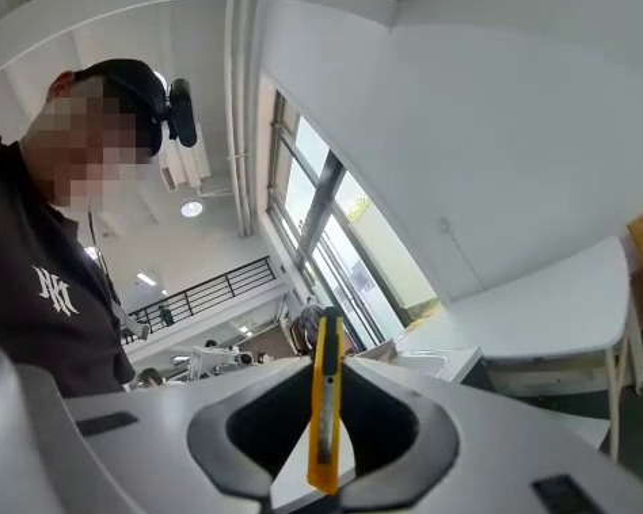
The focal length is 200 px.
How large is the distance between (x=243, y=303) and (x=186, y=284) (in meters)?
1.765

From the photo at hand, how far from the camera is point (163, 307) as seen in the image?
183.27 inches

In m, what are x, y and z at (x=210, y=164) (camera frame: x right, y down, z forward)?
(-2.703, -2.250, 4.397)

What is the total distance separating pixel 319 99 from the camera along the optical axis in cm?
177.9

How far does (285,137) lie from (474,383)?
385.7 centimetres

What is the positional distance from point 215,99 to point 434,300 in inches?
199.25

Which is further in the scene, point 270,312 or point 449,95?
point 270,312

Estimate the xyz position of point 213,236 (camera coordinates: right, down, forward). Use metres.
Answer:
(-3.234, -0.608, 5.710)

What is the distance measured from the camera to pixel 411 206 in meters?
1.431

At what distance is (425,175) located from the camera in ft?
4.044

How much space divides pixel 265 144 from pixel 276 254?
2.685 metres

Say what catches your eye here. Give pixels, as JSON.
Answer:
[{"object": "utility knife", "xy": [323, 392]}]

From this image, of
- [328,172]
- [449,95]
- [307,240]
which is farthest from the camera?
[307,240]

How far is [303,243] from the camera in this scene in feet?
12.964

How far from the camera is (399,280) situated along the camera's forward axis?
2308 millimetres

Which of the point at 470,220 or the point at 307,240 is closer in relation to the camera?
the point at 470,220

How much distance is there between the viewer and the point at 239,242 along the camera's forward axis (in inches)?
233.17

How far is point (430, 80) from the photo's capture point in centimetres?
90.2
